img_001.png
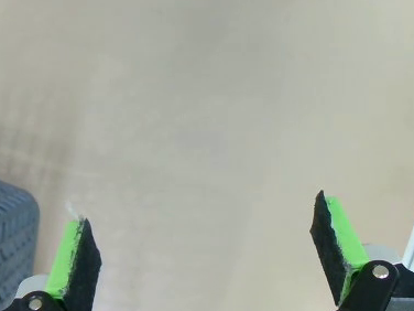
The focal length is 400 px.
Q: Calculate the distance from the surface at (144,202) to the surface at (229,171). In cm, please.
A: About 7.0cm
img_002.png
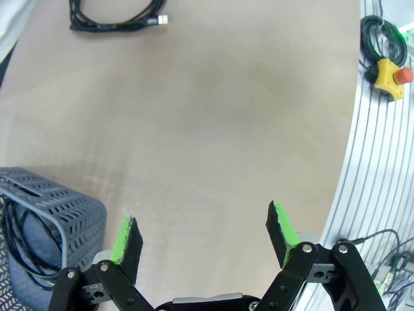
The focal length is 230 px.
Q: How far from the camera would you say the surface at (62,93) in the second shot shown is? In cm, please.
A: About 30.0cm
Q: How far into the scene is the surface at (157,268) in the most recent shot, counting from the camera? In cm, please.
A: About 30.7cm
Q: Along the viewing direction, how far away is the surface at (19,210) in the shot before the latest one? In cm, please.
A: About 27.1cm
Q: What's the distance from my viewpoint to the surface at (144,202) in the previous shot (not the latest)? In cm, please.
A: About 31.0cm
